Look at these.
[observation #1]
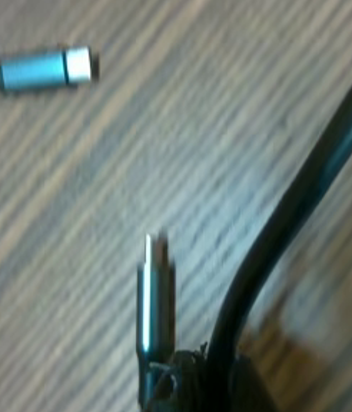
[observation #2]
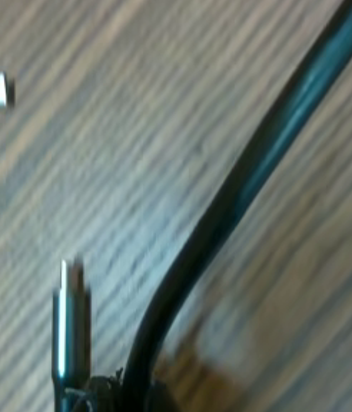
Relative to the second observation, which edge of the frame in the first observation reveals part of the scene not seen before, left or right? left
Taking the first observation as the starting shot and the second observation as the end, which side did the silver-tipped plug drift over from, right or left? right
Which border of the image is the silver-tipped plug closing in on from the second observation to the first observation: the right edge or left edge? right edge
